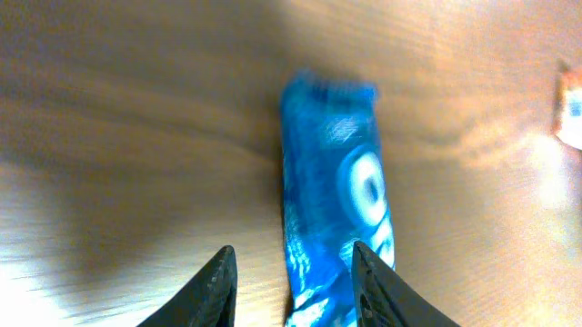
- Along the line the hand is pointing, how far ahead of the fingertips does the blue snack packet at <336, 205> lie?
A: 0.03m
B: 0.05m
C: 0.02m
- B: 0.05m
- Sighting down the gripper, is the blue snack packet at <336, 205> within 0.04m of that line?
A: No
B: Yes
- B: Yes
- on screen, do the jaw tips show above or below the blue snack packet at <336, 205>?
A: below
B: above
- A: below
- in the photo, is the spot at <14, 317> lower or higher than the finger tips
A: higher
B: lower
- B: lower
